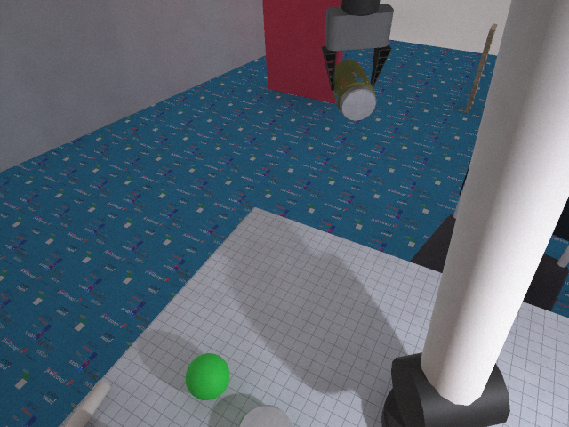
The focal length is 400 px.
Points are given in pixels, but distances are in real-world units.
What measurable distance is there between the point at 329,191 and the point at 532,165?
215.6 centimetres

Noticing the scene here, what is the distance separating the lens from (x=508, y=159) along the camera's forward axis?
302 millimetres

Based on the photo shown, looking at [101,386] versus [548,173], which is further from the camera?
[101,386]

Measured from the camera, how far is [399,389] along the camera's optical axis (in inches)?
21.62

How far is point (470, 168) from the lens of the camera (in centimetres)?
34.8

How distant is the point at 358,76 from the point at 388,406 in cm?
54.8

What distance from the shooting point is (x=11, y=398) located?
1.565 metres

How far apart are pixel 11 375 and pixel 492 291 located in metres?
1.913

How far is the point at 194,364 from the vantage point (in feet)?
2.105

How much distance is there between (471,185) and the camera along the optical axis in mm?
343

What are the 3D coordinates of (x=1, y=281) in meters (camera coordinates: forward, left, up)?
(1.997, 1.417, -0.340)

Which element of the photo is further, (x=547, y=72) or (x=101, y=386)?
(x=101, y=386)

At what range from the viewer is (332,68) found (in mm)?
697

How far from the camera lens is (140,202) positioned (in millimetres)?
2421

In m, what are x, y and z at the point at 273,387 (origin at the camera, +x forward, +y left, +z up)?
(0.678, 0.019, -0.295)

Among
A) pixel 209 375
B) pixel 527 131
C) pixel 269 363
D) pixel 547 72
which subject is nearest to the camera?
pixel 547 72

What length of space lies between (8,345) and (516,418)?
6.334ft

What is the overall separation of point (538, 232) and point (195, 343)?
60.3cm

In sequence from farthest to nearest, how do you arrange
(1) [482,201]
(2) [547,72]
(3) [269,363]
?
1. (3) [269,363]
2. (1) [482,201]
3. (2) [547,72]

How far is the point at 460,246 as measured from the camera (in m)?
0.376

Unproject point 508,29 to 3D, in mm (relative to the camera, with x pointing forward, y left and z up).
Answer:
(277, -156, 127)

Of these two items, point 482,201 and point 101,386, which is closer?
point 482,201

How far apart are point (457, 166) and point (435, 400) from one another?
7.798 ft
